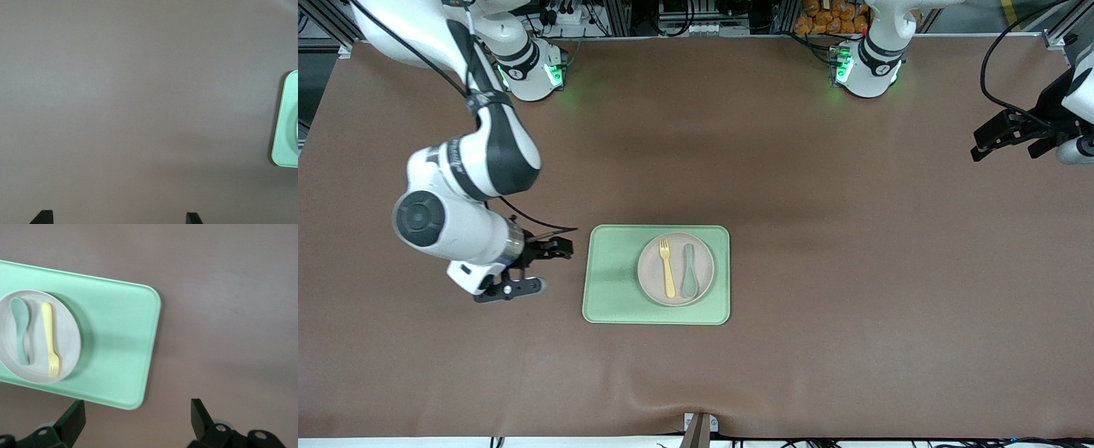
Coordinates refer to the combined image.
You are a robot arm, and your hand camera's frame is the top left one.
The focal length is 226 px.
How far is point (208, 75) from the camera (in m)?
0.60
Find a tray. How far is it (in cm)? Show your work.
Location: (286, 123)
Edge pixels: (294, 71), (294, 167)
Apparent span = 167 - 71 = 96 px
True span ~ 26.6 cm
Distance from the camera = focal length * true span / apparent span = 226 * 26.6 / 96 = 62.6 cm
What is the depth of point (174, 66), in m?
0.60
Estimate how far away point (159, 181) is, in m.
0.64
